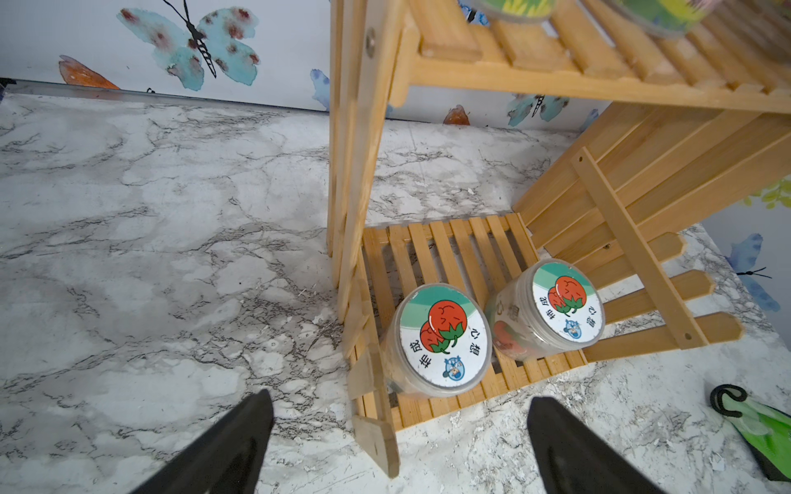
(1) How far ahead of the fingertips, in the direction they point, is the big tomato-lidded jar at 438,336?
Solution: 104 mm
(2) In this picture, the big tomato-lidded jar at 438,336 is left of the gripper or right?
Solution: right
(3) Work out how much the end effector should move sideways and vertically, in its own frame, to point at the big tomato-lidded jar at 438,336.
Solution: right: 31 mm; down: 66 mm
